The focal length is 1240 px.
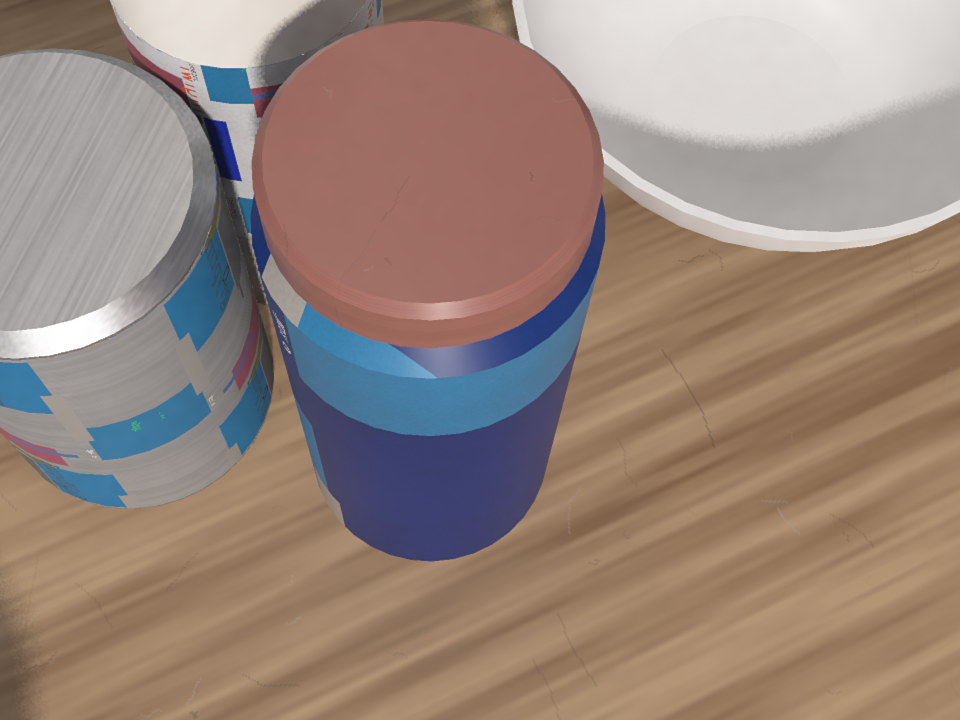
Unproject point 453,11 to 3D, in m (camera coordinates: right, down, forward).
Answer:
(-0.009, -0.116, 0.410)

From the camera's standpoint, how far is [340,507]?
316 mm

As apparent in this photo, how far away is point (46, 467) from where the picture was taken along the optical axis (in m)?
0.312

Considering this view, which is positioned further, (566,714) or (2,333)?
(566,714)

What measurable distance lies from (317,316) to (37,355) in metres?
0.065

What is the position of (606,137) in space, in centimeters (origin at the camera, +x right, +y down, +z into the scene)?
(3.8, -6.7, 37.5)

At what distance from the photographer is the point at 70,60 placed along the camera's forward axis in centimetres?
26.4

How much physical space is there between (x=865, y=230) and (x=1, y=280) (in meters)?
0.210

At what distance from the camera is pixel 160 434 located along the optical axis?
294 mm

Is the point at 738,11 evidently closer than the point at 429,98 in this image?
No

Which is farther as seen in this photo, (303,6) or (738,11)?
(738,11)

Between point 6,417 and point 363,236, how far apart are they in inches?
4.73

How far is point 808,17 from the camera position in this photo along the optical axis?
40.8 centimetres

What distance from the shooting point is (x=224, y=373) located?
29.6cm

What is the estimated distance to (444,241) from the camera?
20.1 centimetres

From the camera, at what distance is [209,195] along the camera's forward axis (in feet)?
0.839

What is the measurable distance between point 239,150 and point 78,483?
97mm
